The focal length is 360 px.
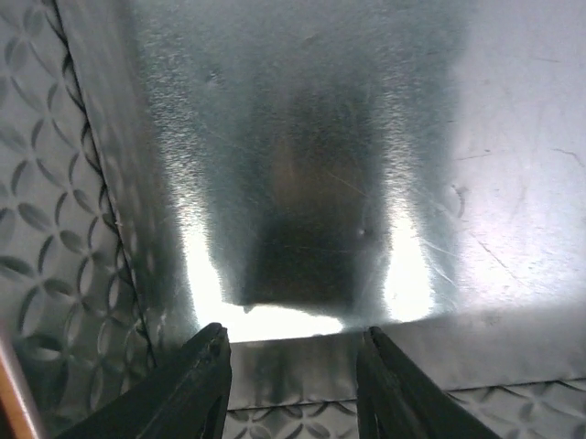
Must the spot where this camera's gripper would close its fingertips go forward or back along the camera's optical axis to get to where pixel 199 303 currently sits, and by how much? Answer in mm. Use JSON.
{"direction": "forward", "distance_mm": 18}

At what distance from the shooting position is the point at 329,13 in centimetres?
9.2

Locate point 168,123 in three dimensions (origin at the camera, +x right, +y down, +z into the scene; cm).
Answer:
(-3.5, -2.6, 10.0)

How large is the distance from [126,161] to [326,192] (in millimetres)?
59

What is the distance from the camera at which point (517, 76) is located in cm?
9.3

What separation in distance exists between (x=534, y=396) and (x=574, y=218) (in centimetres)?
5.9

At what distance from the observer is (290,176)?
4.04 inches

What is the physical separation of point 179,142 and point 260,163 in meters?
0.024

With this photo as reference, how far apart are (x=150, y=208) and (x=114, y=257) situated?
0.69 inches

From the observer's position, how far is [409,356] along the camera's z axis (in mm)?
115

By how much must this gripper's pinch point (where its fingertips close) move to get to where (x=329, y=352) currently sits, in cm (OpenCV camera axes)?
(1.0, 1.1, 2.0)

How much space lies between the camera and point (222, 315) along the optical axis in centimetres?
11.4

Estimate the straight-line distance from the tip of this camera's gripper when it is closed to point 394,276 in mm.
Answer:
35

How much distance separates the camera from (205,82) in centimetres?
9.8

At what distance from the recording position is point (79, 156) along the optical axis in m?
0.096

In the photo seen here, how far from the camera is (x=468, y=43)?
0.303 ft

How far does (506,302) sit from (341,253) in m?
0.053

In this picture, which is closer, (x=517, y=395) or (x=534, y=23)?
(x=534, y=23)

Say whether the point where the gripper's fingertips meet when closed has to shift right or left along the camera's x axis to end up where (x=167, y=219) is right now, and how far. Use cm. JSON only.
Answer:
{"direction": "left", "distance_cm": 3.9}

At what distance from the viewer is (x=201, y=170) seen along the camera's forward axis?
0.103 meters

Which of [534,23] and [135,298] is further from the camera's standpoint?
[135,298]

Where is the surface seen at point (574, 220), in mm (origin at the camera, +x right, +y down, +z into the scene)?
(80, 1, 101)

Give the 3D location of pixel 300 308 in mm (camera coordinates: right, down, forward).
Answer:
(3, 28, 112)

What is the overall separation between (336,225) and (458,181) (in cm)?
3.6
